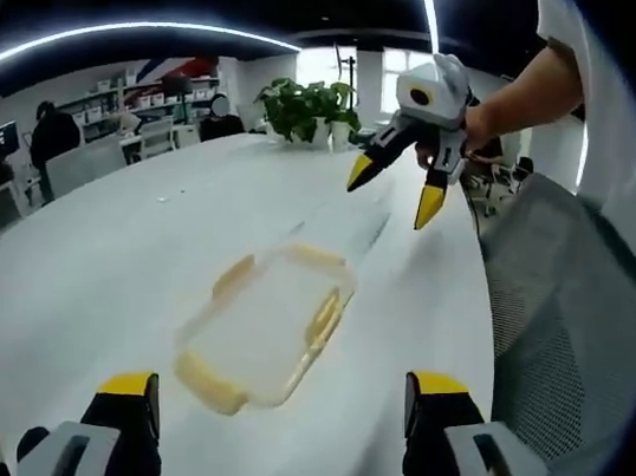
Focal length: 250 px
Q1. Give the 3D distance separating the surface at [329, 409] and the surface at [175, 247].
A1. I get 28.1 cm.

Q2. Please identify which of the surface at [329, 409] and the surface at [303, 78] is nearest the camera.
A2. The surface at [329, 409], it seems.

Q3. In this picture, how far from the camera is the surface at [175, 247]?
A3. I'd estimate 30.4 cm.

